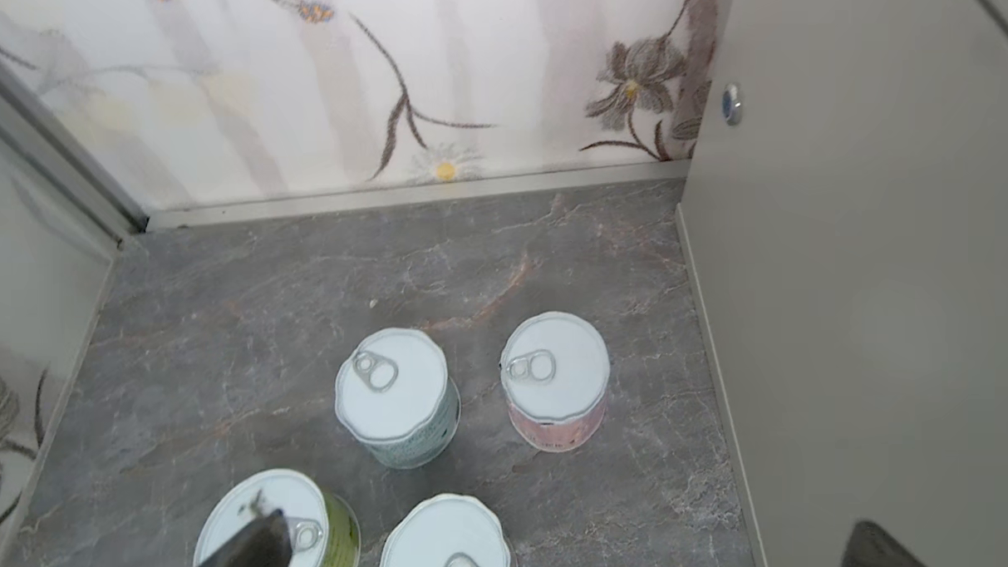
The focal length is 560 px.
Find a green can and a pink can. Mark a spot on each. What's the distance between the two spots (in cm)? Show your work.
Green can: pixel (323, 529), depth: about 32.6 cm
Pink can: pixel (556, 356), depth: about 38.4 cm
Gap in the image plane: about 15.9 cm
Depth gap = 38.4 - 32.6 = 5.8 cm
Distance = sqrt(gap in the image plane^2 + depth gap^2) = sqrt(15.9^2 + 5.8^2) = 16.9 cm
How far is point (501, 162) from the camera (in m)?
0.573
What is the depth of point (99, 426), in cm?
41.9
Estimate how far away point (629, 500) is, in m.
0.390
